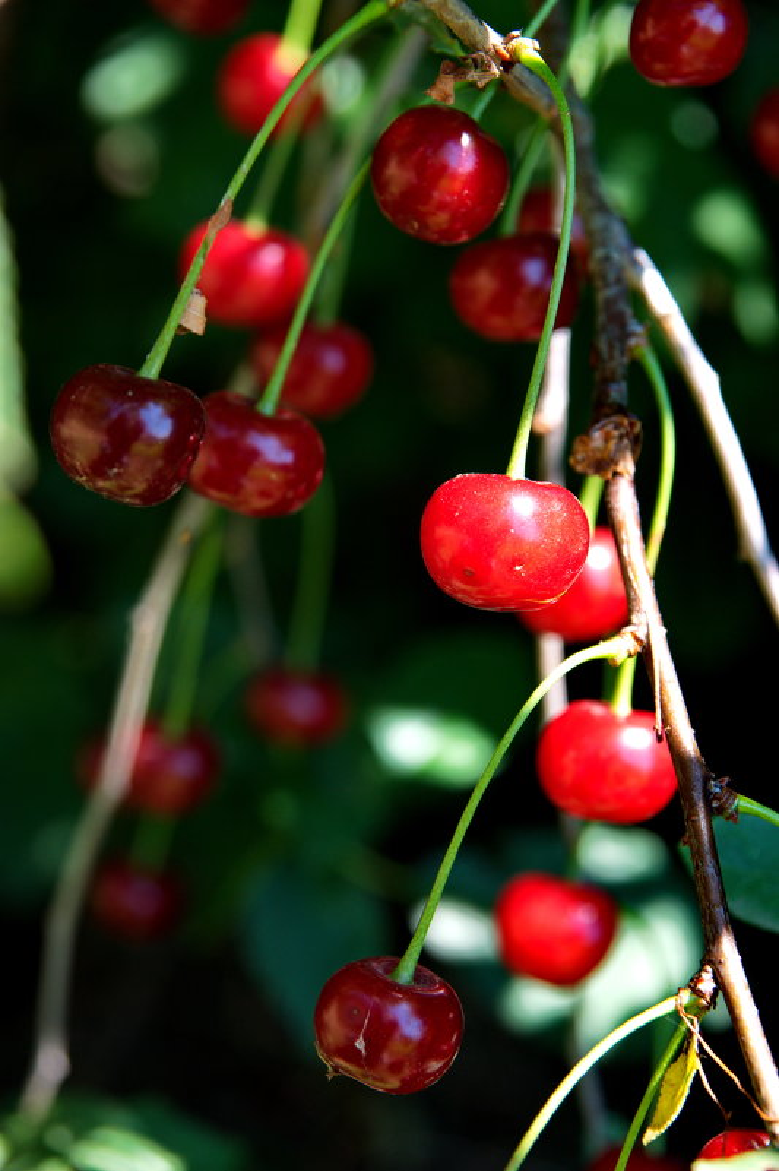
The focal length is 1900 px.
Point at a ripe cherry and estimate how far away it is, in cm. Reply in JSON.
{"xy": [503, 540], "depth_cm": 20.6}
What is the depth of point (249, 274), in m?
0.29
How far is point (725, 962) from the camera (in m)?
0.20
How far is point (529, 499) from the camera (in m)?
0.21
